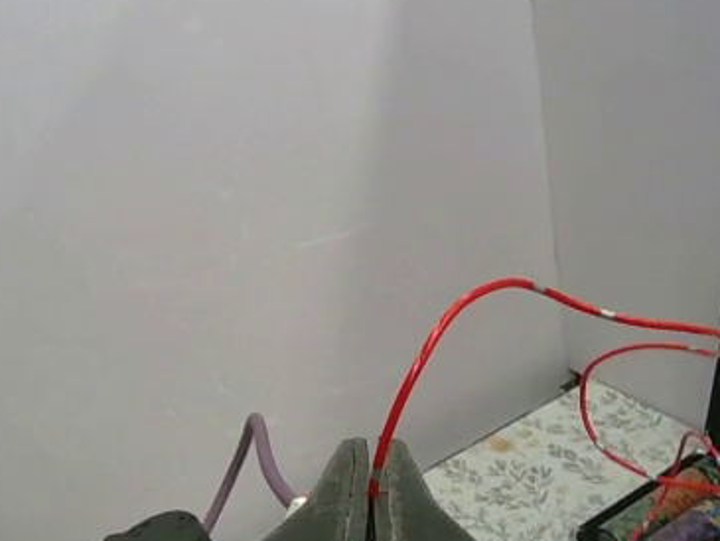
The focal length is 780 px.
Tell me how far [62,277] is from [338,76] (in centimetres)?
34.8

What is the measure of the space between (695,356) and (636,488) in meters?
0.20

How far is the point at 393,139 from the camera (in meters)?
0.90

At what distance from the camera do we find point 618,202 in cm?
94.1

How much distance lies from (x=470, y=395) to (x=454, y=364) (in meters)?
0.06

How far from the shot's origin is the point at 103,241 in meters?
0.76

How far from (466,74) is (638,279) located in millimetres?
326

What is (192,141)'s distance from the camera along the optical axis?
30.62 inches

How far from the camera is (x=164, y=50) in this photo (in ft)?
2.44

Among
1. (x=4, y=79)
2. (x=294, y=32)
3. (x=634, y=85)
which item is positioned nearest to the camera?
(x=4, y=79)

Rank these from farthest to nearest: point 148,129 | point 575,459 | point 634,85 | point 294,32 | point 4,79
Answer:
point 575,459 > point 634,85 > point 294,32 > point 148,129 > point 4,79

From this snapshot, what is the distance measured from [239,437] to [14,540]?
0.26m

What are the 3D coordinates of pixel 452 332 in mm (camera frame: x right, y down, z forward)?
(122, 83, 1013)

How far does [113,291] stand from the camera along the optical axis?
2.537ft

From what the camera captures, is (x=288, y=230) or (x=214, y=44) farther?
(x=288, y=230)

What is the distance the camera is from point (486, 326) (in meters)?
1.04

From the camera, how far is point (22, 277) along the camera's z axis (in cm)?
72.6

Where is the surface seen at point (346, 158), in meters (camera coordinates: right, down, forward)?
(-0.015, -0.120, 0.869)

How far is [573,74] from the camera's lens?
934mm

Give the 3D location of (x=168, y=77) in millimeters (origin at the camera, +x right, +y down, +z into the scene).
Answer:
(-179, -178, 753)

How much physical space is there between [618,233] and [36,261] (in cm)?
66.1

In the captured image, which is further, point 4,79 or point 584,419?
point 584,419

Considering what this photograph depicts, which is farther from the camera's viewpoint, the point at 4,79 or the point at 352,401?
the point at 352,401
